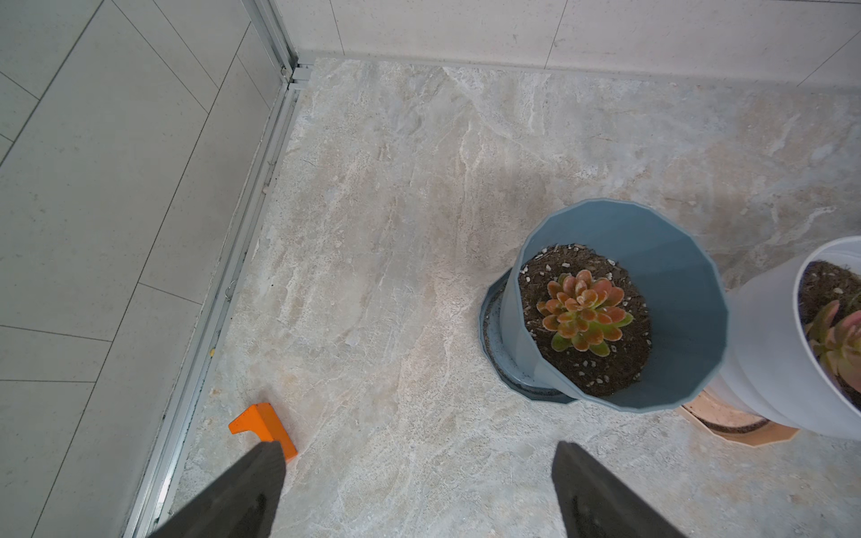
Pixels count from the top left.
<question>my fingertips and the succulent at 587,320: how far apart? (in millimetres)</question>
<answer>The gap between the jaw tips and the succulent at 587,320 is about 180 mm.</answer>
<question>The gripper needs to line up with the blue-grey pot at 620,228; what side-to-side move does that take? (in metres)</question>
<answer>Taken left-right from the claw, the blue-grey pot at 620,228 is located 0.163 m right.</answer>
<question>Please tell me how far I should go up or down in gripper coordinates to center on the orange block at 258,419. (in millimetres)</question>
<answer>In the gripper's own frame, the vertical correction needed to align with the orange block at 258,419 is 145 mm down.</answer>
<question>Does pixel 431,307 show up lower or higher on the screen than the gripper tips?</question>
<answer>Pixel 431,307 is higher in the photo.</answer>
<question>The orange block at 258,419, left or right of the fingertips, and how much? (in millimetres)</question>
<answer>The sideways correction needed to align the end effector with the orange block at 258,419 is 149 mm left.</answer>
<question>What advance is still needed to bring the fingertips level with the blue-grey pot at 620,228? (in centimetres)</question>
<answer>The gripper's remaining advance to be level with the blue-grey pot at 620,228 is 17.2 cm.</answer>
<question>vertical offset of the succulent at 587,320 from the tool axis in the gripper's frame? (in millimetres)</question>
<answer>The up/down move of the end effector in its own frame that lines it up with the succulent at 587,320 is 36 mm down.</answer>
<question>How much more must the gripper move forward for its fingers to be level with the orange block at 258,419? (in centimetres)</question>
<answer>Moving straight along its axis, the tool tip reaches the level of the orange block at 258,419 after 13.4 cm.</answer>
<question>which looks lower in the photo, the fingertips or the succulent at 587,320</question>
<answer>In the photo, the fingertips appear lower than the succulent at 587,320.</answer>
